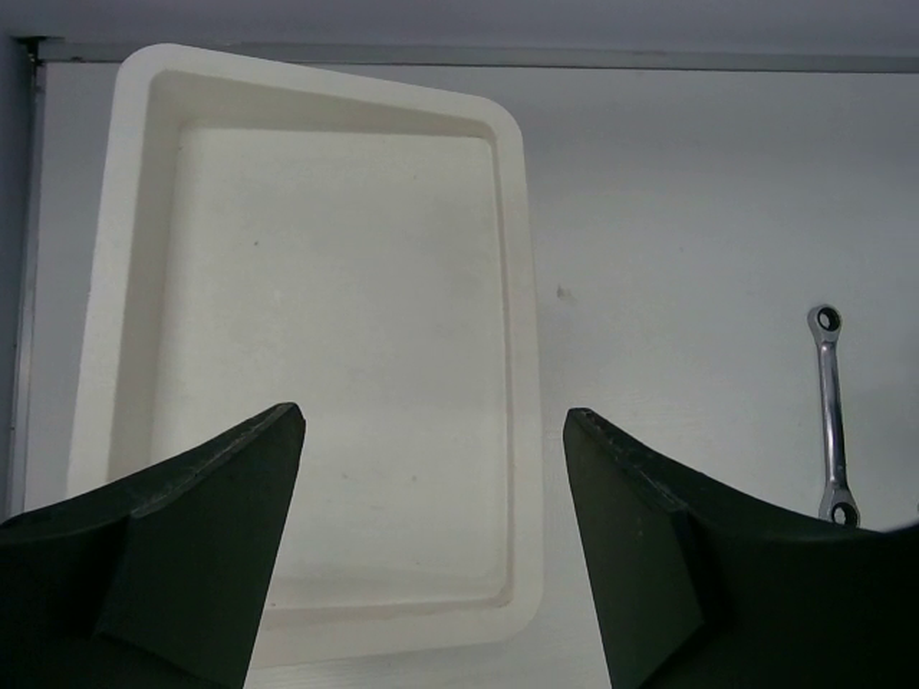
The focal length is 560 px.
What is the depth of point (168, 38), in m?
0.549
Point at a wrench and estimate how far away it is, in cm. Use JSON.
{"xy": [837, 505], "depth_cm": 53.8}
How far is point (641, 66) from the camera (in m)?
0.627
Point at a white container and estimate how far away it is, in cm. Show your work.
Pixel: (313, 240)
Edge pixels: (305, 68), (305, 661)
Size in pixels = 661 - 68 = 593 px
Actual size ≈ 26.8 cm
Depth = focal length × actual size / size in pixels = 560 × 26.8 / 593 = 25.3 cm
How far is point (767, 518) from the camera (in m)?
0.074
